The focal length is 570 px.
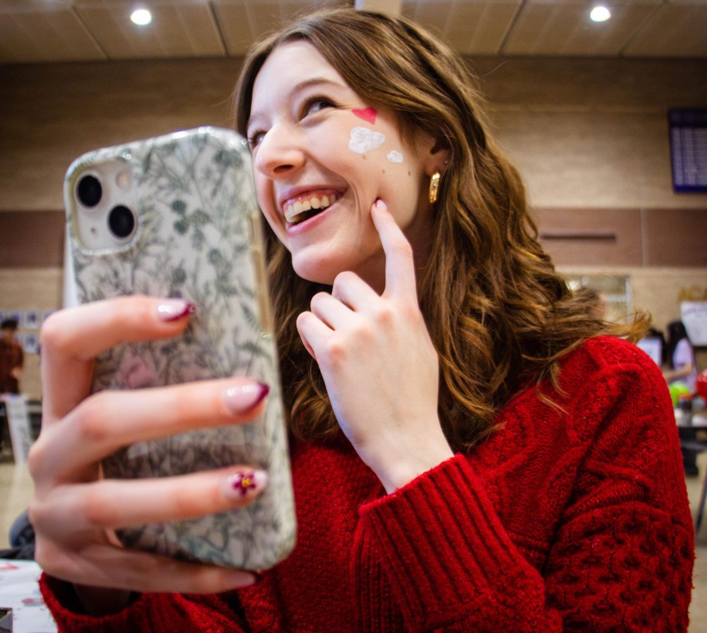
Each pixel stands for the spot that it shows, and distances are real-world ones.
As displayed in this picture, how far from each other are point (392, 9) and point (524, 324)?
154cm

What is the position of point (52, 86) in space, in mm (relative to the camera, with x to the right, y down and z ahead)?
(-2560, -1955, 4863)

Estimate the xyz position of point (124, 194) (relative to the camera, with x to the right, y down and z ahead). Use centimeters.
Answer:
(-18, -9, 44)

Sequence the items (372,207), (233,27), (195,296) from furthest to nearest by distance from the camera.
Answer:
1. (233,27)
2. (372,207)
3. (195,296)

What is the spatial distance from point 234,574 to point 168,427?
13 cm

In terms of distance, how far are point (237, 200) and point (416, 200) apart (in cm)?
61

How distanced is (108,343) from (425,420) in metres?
0.37

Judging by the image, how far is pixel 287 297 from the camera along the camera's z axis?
45.9 inches

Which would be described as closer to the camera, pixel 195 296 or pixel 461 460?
pixel 195 296

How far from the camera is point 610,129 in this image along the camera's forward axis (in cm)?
495

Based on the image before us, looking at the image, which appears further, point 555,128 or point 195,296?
point 555,128

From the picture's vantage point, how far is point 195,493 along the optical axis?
384mm

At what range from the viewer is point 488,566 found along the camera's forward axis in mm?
616

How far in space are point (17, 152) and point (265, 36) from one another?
482cm

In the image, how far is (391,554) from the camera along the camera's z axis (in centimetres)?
63

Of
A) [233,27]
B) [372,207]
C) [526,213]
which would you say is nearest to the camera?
[372,207]

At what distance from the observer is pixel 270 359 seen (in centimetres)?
41

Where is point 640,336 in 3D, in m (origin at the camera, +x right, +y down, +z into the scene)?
(0.51, 0.04, 1.01)

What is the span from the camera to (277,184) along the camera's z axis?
0.89m

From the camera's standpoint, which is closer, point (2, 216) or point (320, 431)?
point (320, 431)

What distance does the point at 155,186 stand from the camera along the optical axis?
43cm

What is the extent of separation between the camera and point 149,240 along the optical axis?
0.43 meters

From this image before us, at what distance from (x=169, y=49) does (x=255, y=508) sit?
504 cm
